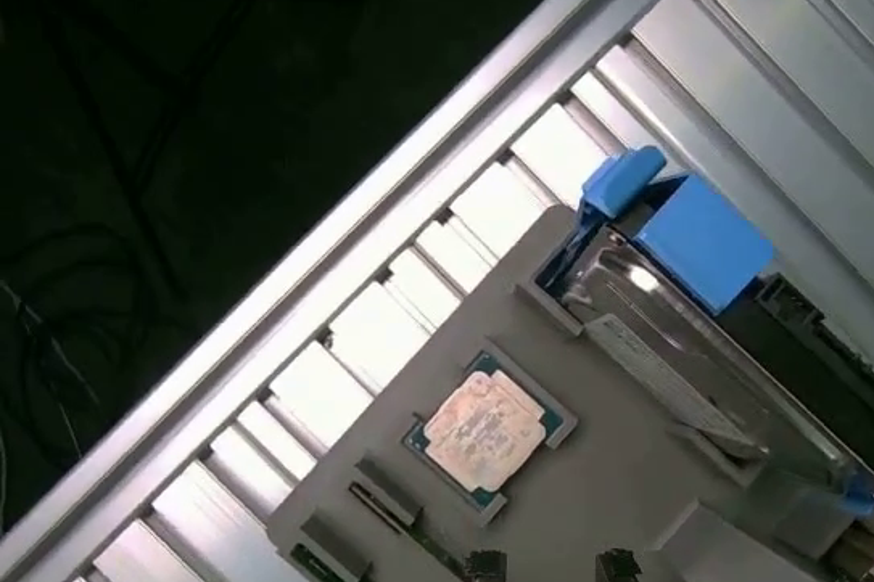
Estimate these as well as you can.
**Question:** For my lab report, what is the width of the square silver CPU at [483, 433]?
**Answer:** 1.9 inches

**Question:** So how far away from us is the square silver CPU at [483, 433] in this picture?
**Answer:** 10.9 inches

